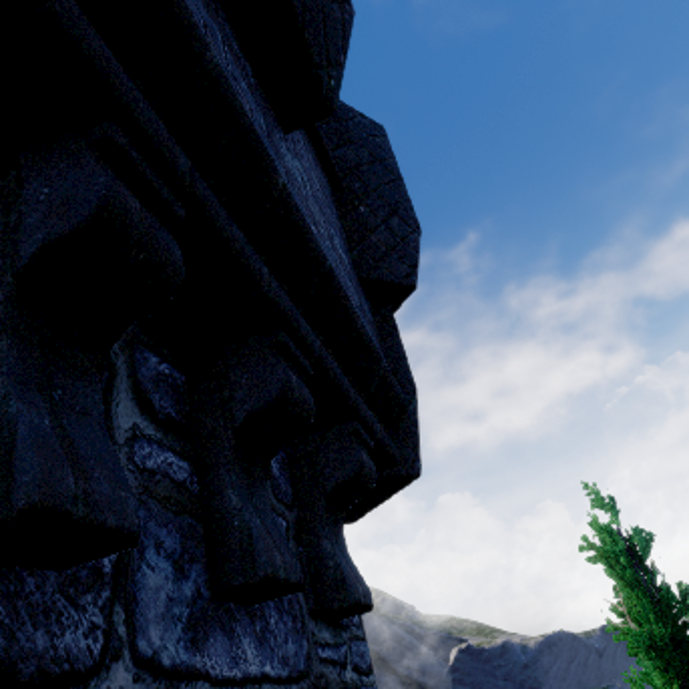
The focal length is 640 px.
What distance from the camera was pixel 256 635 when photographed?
6.99 ft

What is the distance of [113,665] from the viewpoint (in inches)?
54.8

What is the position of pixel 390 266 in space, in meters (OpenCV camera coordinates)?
(0.34, -0.55, 4.63)

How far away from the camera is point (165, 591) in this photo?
170 cm

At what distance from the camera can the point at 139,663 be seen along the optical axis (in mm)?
1482

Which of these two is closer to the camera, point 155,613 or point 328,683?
point 155,613

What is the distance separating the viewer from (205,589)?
1.91 m

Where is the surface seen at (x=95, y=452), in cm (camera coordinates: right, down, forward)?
(-51, 23, 132)

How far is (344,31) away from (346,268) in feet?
4.23

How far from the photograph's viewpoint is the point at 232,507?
80.0 inches

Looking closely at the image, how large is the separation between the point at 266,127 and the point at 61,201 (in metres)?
1.54

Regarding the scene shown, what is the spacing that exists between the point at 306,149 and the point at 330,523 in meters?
2.24

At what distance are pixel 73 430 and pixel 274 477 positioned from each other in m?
1.64

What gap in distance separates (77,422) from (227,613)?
964 millimetres

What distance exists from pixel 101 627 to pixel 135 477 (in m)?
0.44

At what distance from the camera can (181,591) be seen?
177 cm

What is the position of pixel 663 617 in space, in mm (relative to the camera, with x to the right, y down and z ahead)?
(3293, 2829, 6415)

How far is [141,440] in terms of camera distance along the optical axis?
1.85 meters

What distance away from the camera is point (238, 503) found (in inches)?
80.3
